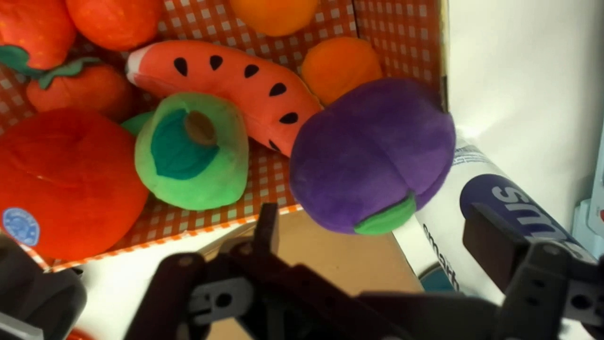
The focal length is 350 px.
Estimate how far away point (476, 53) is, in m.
0.268
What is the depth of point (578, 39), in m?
0.267
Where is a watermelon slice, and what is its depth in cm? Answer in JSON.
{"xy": [226, 77], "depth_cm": 21.3}
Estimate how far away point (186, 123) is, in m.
0.153
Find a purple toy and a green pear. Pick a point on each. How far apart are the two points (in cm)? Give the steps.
Purple toy: pixel (368, 151), depth ~ 14.4 cm
Green pear: pixel (191, 151), depth ~ 15.7 cm
Offset in the image plane ~ 7.8 cm
Depth offset = 15.7 - 14.4 = 1.3 cm
Straight-line distance = sqrt(offset in the image plane**2 + depth offset**2) = sqrt(7.8**2 + 1.3**2) = 7.9 cm
